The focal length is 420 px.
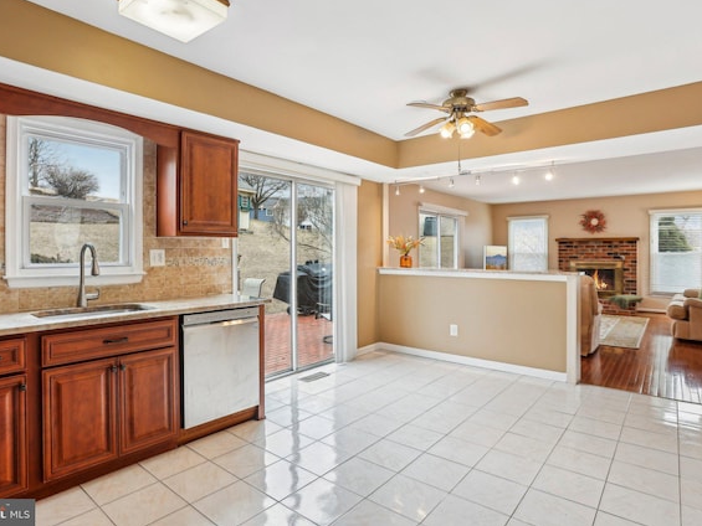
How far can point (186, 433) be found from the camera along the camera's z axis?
109 inches

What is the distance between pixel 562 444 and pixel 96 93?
355 centimetres

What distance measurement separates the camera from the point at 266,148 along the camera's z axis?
363 centimetres

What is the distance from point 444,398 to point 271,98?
9.19 ft

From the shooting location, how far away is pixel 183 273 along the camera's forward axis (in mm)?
3274

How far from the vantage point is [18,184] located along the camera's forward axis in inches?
97.2

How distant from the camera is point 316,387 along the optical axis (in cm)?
391

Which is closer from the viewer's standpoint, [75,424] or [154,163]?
[75,424]

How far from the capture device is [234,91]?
2.94 meters

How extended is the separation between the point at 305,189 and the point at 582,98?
2.61 meters

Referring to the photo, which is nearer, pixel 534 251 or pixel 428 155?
pixel 428 155

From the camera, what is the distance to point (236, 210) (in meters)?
3.32

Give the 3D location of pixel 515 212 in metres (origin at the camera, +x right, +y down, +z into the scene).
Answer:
(3.79, -1.16, 9.85)

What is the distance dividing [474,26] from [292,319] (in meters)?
3.07

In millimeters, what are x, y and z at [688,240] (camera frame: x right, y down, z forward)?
(6329, -432, 8017)

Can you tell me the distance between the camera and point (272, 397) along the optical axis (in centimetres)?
366

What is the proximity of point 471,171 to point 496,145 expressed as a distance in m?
0.74

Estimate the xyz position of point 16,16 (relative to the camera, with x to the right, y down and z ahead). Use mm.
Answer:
(-1580, -1166, 1990)

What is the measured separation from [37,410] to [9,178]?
4.36 feet

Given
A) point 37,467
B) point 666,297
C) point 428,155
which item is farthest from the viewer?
point 666,297

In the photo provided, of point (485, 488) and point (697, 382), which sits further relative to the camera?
point (697, 382)

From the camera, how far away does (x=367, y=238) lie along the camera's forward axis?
5.17 metres

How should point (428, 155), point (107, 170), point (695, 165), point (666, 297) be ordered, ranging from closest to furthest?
point (107, 170), point (428, 155), point (695, 165), point (666, 297)
